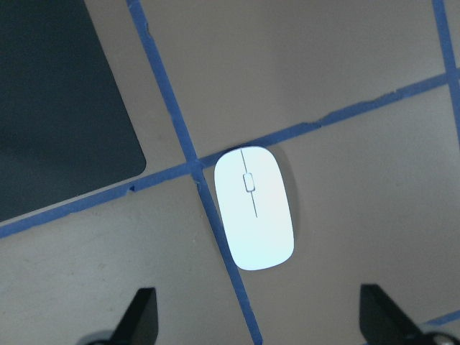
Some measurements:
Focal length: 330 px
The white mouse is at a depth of 11.1 inches.
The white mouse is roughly 2.2 inches across.
